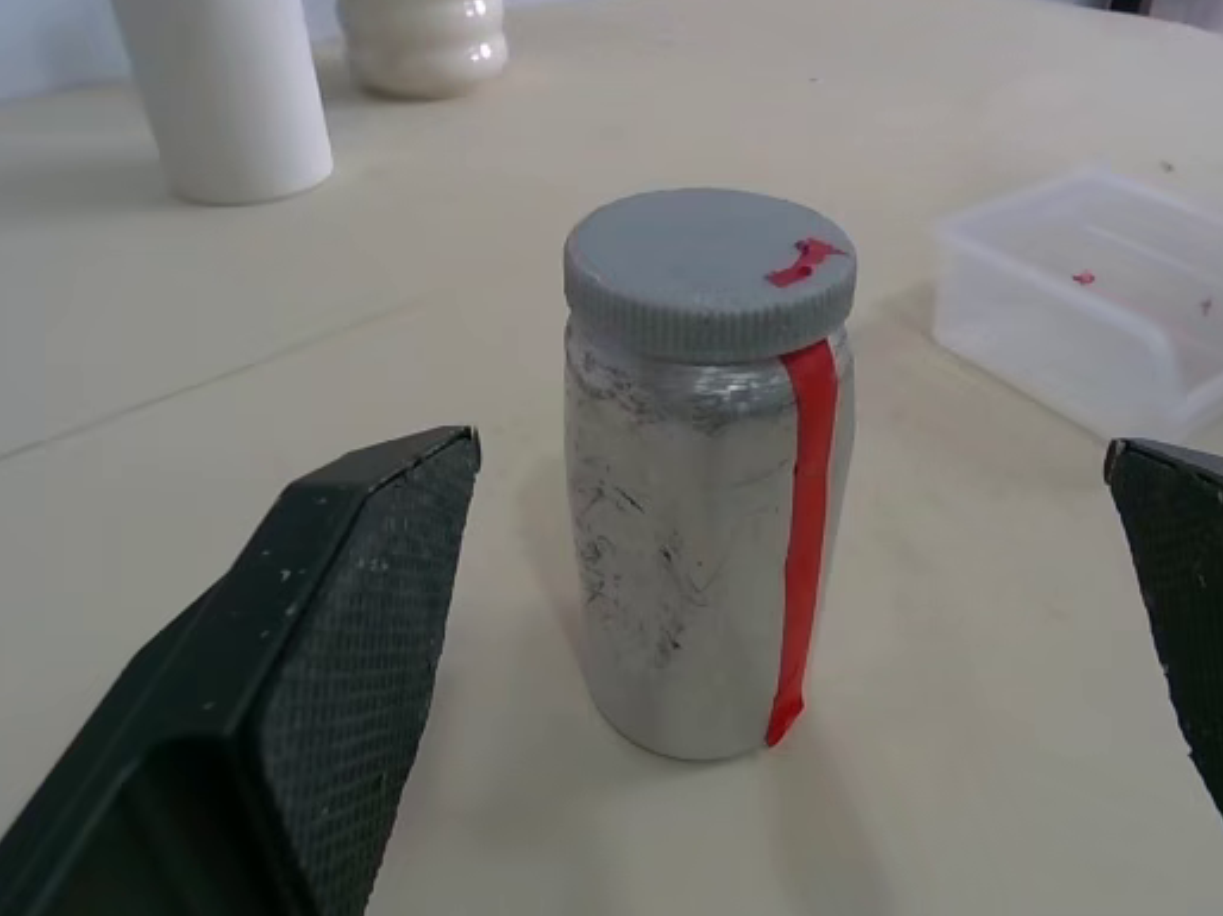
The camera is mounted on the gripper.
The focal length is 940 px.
On the screen, to get to the jar, which vertical direction does the lid need to take? Return JSON. Answer: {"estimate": "down"}
is a 2 cm opening between the fingers too small for the jar? Return JSON. Answer: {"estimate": true}
